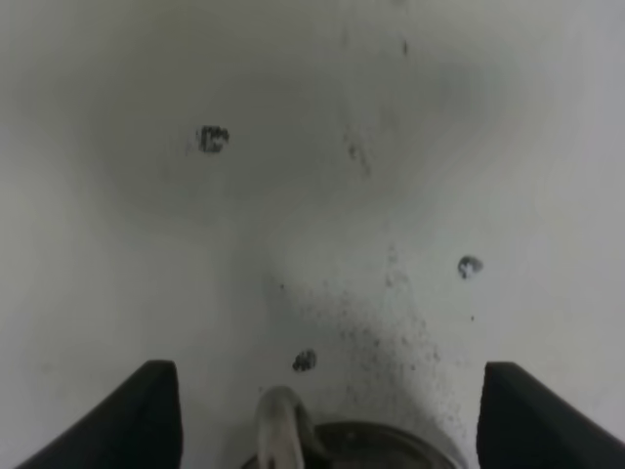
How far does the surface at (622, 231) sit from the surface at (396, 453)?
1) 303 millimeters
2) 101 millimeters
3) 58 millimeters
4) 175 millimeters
2) 101 millimeters
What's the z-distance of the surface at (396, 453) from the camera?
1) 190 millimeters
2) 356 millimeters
1) 190 millimeters
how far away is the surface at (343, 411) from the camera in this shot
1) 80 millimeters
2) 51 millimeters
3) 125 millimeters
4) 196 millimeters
4) 196 millimeters
